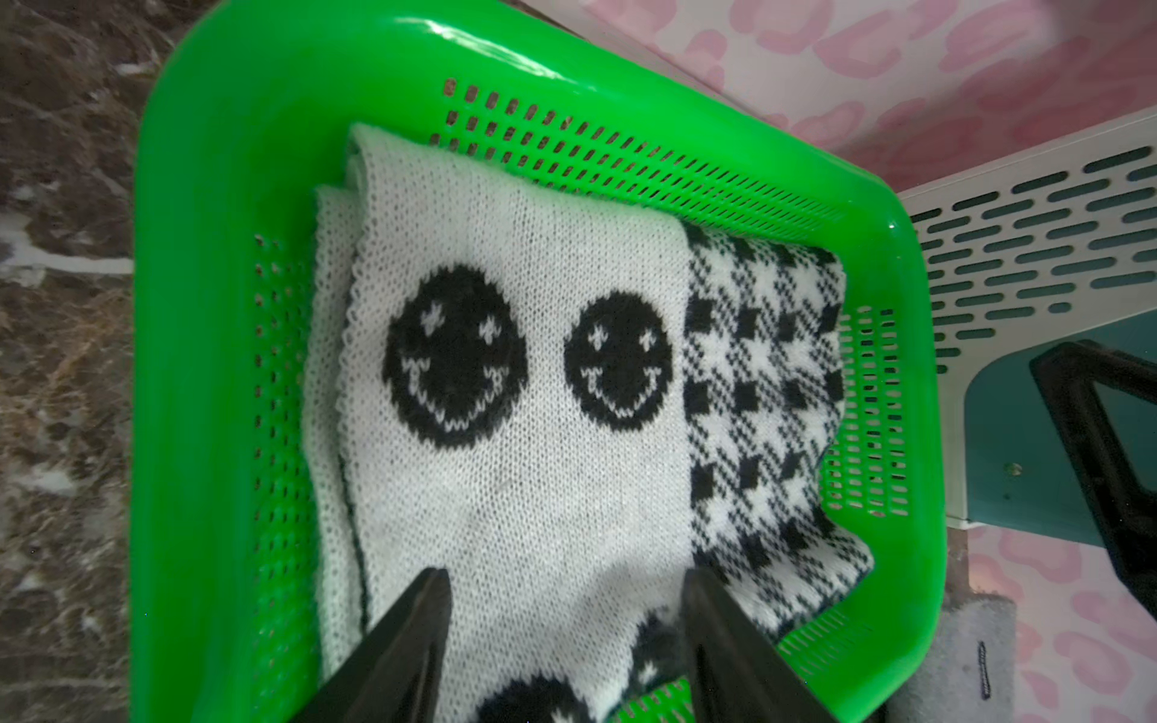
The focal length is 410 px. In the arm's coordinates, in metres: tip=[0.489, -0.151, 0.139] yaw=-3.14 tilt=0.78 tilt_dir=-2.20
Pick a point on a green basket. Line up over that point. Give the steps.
Green basket: pixel (460, 73)
Spot straight below the gripper: (477, 525)
Error right in the image ≈ -0.023 m
Error up in the image ≈ 0.135 m
Image right, in the arm's axes = (cos(yaw), sin(yaw)) = (cos(-3.14), sin(-3.14)) = (-1.000, -0.002)
Image up, in the arm's axes = (-sin(yaw), cos(yaw)) = (0.002, -1.000)
Move = error right * image right + error up * image up = -0.023 * (-1.000, -0.002) + 0.135 * (0.002, -1.000) = (0.023, -0.135) m
Target = tip + move = (0.489, -0.151) + (0.023, -0.135) = (0.512, -0.286) m
Distance to move = sqrt(0.023^2 + (-0.135)^2) = 0.137 m
Lined up before the move (within 0.02 m)? 0.137 >= 0.02, so no
